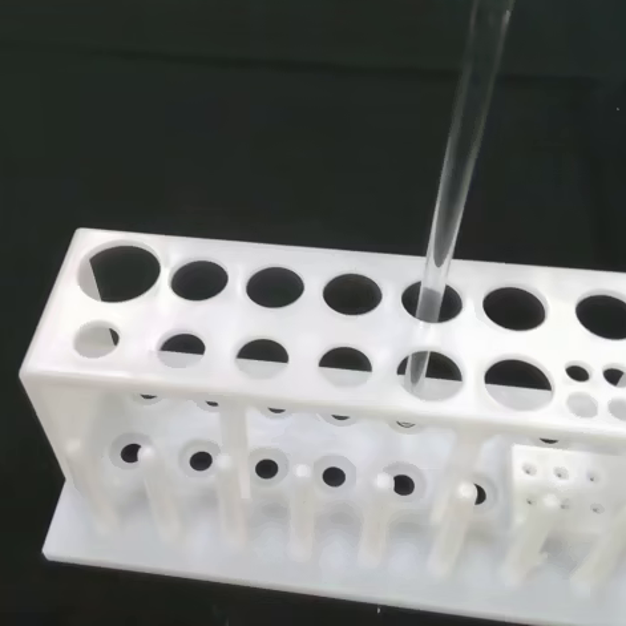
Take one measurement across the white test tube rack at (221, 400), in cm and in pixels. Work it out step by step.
Real size ≈ 13.0 cm
Opposite edges: (334, 595), (363, 253)
Size in the image = √((363 - 334)² + (595 - 253)²) = 343 px
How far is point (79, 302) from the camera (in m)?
0.295
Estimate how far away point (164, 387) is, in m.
0.272
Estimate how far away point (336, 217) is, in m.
0.441
